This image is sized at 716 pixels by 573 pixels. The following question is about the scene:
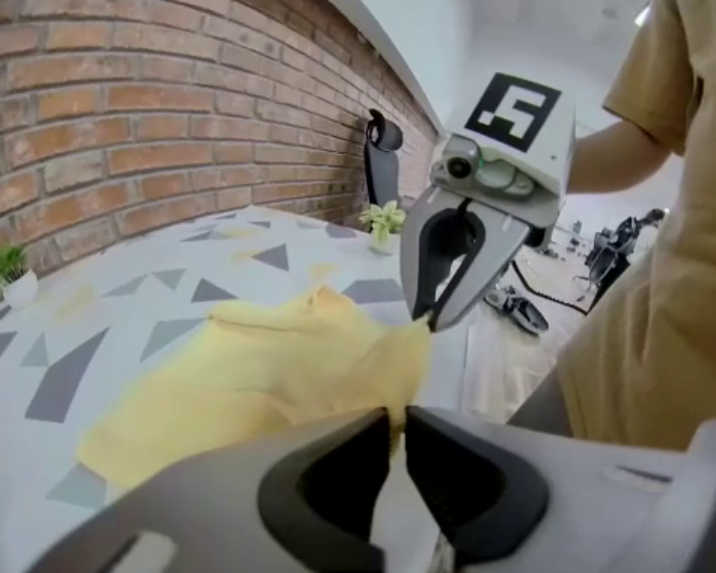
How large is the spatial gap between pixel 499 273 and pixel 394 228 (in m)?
0.282

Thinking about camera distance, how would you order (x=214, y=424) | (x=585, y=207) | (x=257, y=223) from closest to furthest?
(x=214, y=424)
(x=257, y=223)
(x=585, y=207)

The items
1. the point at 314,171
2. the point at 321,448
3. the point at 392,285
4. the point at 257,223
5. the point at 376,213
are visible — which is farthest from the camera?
the point at 314,171

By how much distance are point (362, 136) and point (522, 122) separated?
1.101 metres

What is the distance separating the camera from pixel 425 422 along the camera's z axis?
85 mm

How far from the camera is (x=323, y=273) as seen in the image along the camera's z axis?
33.1 cm

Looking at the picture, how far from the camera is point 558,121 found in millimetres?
88

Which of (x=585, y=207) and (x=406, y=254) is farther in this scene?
(x=585, y=207)

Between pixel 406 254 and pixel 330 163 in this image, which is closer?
pixel 406 254

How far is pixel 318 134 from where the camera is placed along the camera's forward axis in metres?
0.749

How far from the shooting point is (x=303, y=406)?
0.147 meters

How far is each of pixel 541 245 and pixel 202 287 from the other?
365 mm

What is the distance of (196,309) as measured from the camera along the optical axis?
22.5cm

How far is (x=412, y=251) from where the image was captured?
17.2 cm

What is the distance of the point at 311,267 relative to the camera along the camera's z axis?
13.43 inches

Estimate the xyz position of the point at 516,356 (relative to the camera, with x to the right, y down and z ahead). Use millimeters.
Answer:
(1046, 465, 1247)

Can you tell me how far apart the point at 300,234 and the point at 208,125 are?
0.343m

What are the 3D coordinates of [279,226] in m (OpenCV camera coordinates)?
(-0.176, -0.133, 0.494)

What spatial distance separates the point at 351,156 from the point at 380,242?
2.626ft

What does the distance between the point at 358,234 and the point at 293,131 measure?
0.451 metres

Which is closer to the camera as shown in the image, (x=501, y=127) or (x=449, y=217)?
(x=501, y=127)

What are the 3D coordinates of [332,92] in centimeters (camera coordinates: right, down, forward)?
(-11.1, -71.3, 70.0)

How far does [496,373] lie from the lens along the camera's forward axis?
3.660 feet
